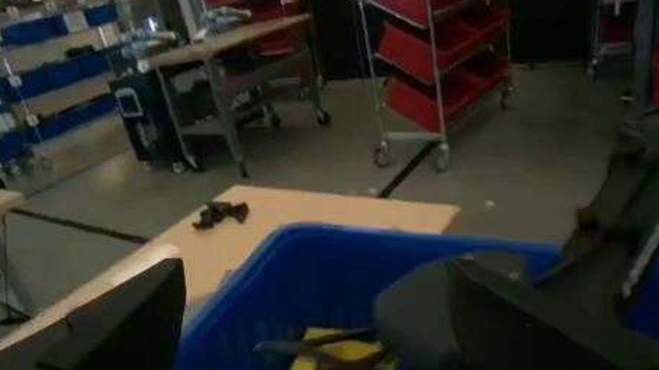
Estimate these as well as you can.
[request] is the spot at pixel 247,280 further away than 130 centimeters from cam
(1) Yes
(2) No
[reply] (2)
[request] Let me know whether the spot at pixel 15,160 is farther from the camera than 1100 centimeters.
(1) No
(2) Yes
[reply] (1)
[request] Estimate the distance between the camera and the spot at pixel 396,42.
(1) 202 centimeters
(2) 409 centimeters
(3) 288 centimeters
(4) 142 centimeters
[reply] (3)
